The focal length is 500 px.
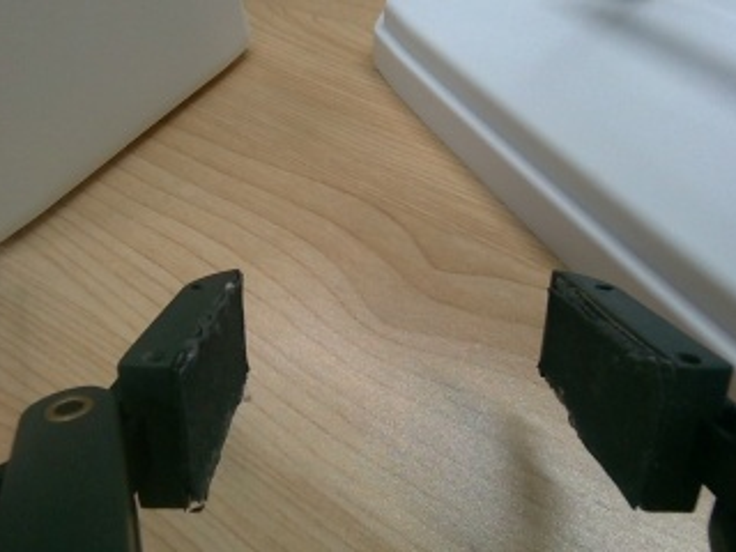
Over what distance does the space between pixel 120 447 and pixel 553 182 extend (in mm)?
131

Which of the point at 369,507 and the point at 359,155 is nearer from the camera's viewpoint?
the point at 369,507

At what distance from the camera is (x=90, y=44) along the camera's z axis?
0.169 metres

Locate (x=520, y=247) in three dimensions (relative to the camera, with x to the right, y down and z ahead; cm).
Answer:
(4.7, -0.9, 15.7)

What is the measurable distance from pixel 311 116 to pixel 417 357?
118 millimetres

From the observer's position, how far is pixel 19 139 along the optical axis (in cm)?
16.2

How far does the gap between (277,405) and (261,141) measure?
0.113m

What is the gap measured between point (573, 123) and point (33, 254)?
0.187m

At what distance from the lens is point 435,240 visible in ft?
0.532

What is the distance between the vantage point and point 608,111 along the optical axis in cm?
15.0

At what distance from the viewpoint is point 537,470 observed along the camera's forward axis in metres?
0.119

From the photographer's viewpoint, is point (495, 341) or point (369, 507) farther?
point (495, 341)

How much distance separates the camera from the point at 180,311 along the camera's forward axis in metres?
0.083

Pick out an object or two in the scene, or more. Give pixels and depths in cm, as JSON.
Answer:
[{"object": "lid", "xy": [647, 150], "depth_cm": 13.9}]

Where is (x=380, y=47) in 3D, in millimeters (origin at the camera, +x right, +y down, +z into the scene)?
(5, -96, 210)

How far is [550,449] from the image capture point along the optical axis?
0.121 metres

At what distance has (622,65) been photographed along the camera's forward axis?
0.531ft

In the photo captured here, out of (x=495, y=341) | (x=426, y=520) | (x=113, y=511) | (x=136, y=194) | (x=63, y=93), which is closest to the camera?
(x=113, y=511)
